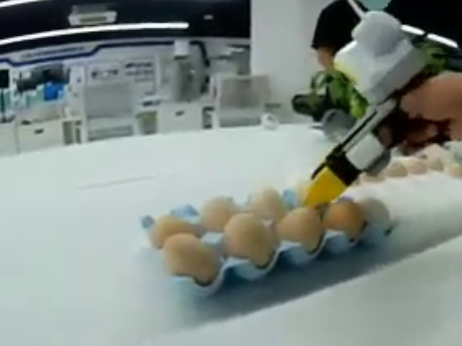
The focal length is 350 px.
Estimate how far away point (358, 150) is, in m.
0.314
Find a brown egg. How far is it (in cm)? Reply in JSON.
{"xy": [301, 226], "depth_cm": 30.4}
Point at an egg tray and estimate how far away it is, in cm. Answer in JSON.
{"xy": [235, 269], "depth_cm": 28.9}
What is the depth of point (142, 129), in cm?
273.2
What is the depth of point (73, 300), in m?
0.269
